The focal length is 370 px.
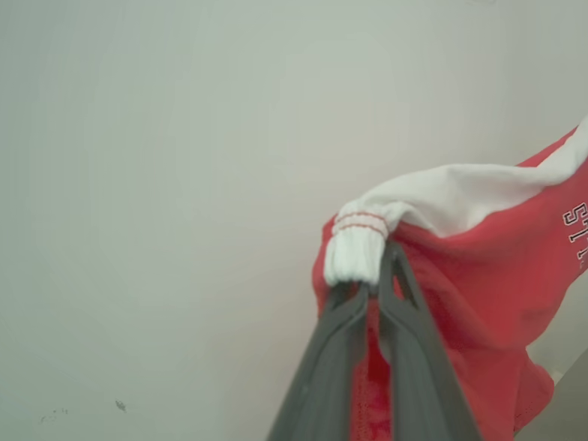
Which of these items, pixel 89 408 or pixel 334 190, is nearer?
pixel 89 408

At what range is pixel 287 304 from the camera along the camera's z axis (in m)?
0.34

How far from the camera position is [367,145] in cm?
36.4

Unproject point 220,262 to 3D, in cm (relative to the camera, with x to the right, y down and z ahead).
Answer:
(-5.9, 3.5, 31.1)

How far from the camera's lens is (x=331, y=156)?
0.34 m

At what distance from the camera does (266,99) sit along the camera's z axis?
1.013 ft

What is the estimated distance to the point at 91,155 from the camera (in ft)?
0.87

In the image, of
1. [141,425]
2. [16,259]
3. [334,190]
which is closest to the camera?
[16,259]

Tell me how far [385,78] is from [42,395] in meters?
0.38

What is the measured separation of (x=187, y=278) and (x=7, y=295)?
0.346 ft

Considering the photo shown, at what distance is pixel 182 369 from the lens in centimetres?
30.4

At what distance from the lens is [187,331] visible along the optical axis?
304mm

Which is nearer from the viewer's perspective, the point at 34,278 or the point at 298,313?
the point at 34,278

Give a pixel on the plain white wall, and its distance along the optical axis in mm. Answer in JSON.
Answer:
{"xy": [112, 182], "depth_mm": 272}

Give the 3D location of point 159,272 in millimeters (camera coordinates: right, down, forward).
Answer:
(-98, 39, 290)

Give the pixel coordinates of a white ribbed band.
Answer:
(355, 251)

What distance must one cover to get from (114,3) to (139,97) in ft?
0.19

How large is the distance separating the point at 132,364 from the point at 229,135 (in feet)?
0.61

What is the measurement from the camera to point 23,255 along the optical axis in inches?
9.96
